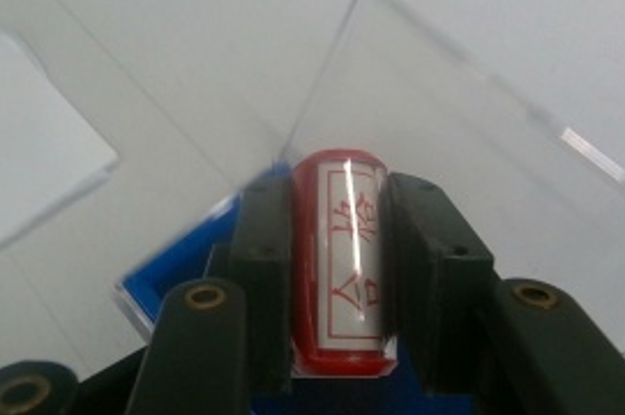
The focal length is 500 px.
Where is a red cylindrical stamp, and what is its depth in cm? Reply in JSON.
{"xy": [340, 307], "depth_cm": 9.1}
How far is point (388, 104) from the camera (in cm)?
25.5
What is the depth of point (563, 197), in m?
0.24
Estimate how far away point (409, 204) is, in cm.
9.3
